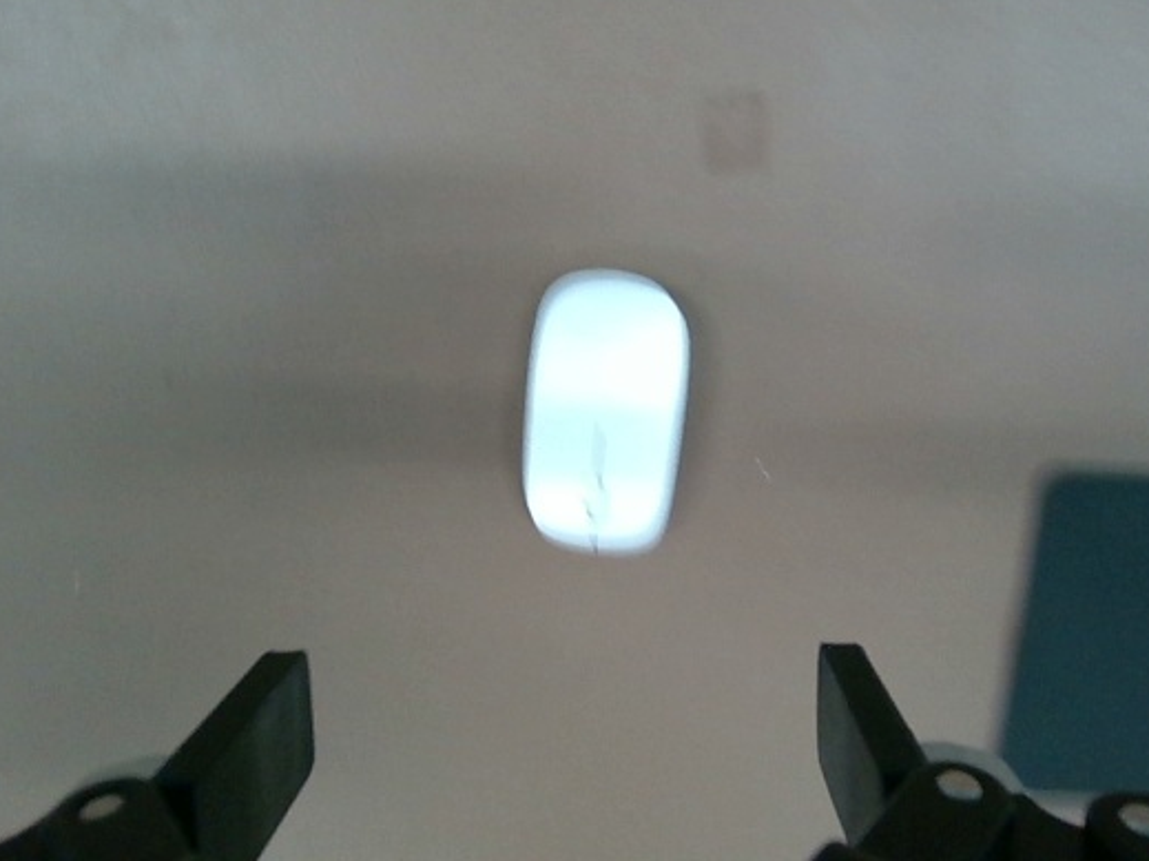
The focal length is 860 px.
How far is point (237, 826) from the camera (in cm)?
12.2
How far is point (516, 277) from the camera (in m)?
0.341
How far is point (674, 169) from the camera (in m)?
0.328
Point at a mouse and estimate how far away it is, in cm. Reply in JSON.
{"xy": [605, 412], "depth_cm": 34.4}
